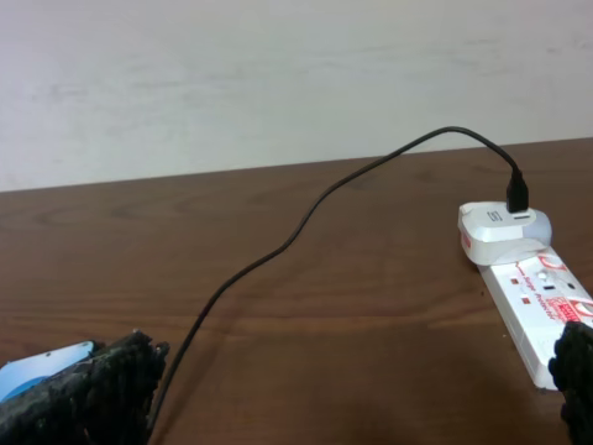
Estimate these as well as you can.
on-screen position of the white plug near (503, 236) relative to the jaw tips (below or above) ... above
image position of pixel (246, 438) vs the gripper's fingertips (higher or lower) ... lower
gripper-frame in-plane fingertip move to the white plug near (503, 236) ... 4.9 in right, then 2.9 in down
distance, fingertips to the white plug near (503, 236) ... 10.2 in
